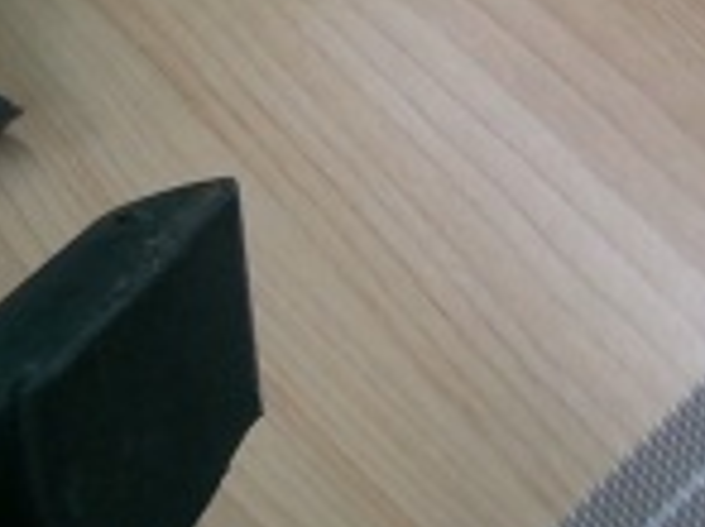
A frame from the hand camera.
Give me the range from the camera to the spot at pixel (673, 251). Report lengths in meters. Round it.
approx. 0.21m
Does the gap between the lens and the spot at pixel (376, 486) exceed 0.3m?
no
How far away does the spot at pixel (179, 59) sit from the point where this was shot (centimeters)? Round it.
approx. 26cm
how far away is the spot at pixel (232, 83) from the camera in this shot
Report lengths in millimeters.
approx. 250mm
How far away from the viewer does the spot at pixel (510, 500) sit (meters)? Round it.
approx. 0.20m
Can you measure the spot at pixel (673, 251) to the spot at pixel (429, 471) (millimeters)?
approx. 66mm
